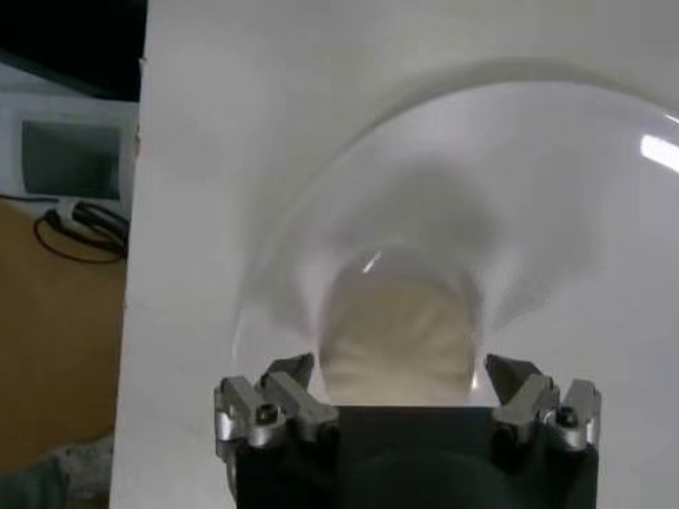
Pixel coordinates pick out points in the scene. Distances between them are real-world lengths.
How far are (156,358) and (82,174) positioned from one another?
71.1 centimetres

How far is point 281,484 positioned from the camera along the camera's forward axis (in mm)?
131

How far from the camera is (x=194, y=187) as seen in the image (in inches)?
10.54

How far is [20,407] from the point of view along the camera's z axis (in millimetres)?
1106

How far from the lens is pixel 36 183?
2.770 ft

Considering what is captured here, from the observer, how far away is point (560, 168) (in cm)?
24.1

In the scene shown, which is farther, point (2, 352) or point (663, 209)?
point (2, 352)

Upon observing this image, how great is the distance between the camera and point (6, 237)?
3.651 feet

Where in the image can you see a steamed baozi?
(394, 339)

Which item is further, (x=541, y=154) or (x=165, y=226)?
(x=165, y=226)

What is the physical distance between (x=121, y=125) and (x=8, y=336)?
2.071 ft

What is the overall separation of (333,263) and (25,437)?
118.8 centimetres

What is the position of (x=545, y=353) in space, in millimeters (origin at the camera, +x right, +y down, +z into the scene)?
(116, 56, 248)

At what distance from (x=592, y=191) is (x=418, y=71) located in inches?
4.68

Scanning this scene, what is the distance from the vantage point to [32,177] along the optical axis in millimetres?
843

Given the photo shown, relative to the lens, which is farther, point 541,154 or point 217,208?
point 217,208

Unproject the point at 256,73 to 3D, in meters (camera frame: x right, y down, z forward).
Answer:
(-0.047, -0.103, 0.267)

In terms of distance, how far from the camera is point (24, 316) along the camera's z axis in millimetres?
1108
